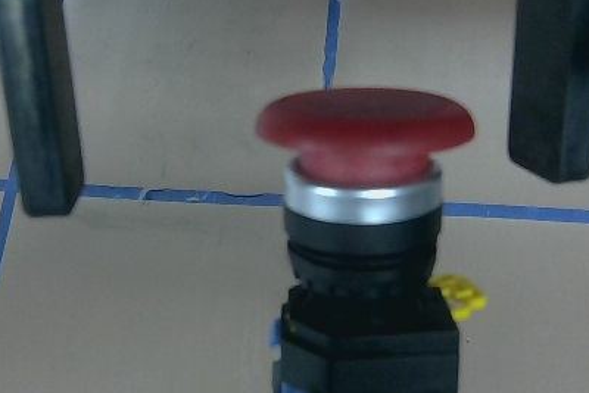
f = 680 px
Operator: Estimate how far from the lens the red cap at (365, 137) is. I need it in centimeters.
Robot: 12.0
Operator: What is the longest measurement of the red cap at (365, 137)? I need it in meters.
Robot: 0.039
